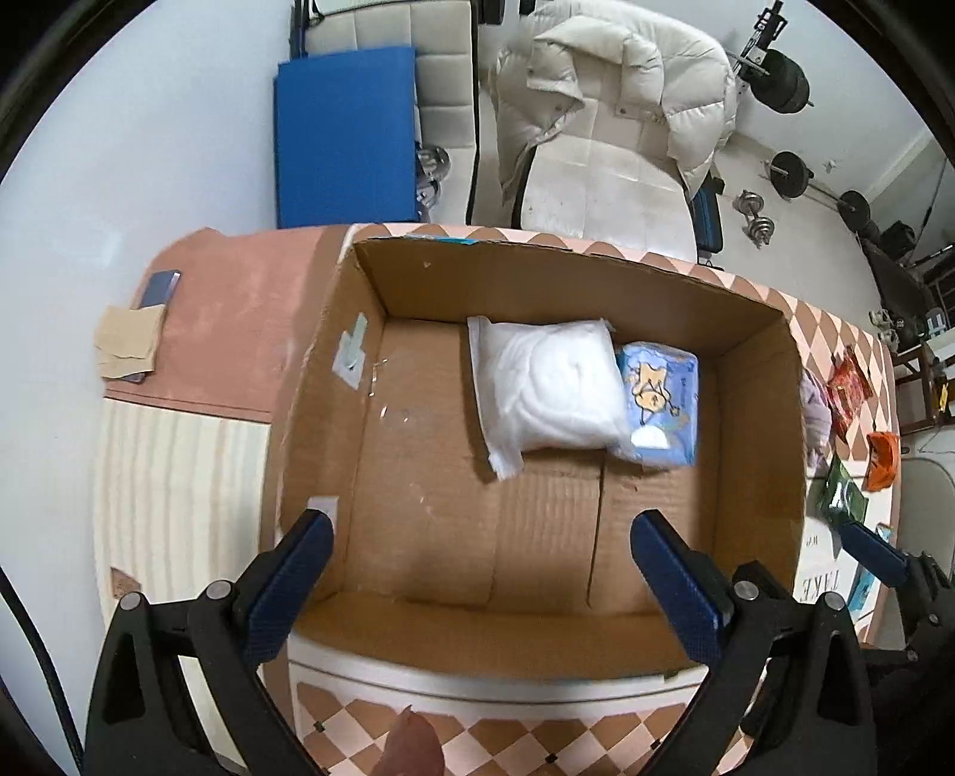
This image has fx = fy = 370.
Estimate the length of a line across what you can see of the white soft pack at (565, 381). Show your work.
Physical span ~ 11.0 cm
Opposite edges: (477, 401), (619, 369)
Apparent span = sqrt((619 - 477)**2 + (401 - 369)**2) = 146 px
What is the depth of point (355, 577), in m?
0.279
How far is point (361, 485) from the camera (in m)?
0.296
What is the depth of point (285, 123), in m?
0.523
